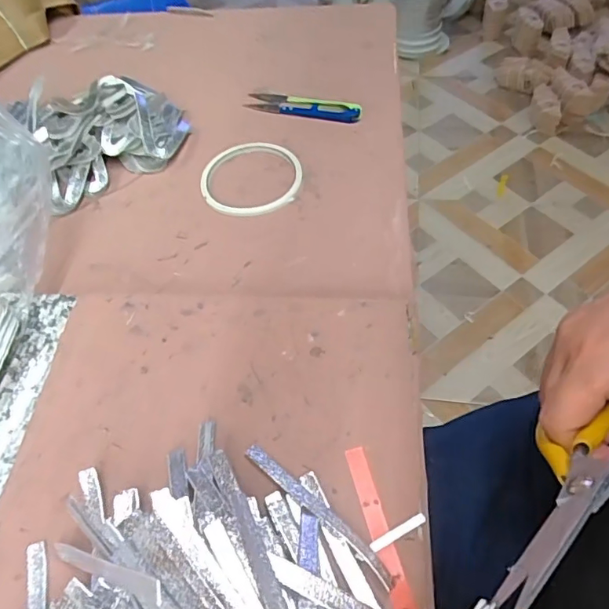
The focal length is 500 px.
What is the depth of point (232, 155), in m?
0.440
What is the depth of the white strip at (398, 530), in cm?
25.1
